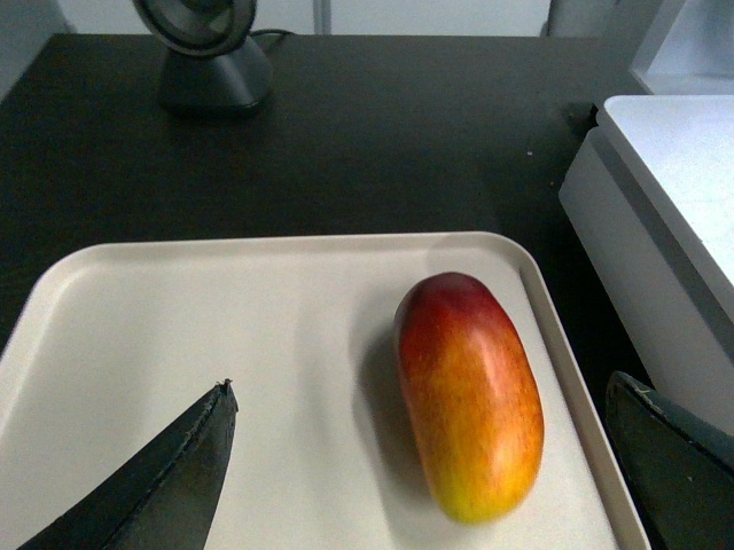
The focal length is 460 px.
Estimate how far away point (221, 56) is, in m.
0.38
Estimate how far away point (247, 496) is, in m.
0.21
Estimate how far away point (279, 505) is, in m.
0.21
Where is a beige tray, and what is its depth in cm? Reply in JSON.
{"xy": [129, 329], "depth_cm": 26.2}
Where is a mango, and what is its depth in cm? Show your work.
Location: (465, 375)
Endpoints: (437, 275), (503, 514)
Span in pixels = √((503 - 437)² + (514 - 275)²) = 248 px
Physical span ≈ 10.9 cm
Depth = focal length × physical span / span in pixels = 460 × 10.9 / 248 = 20.2 cm
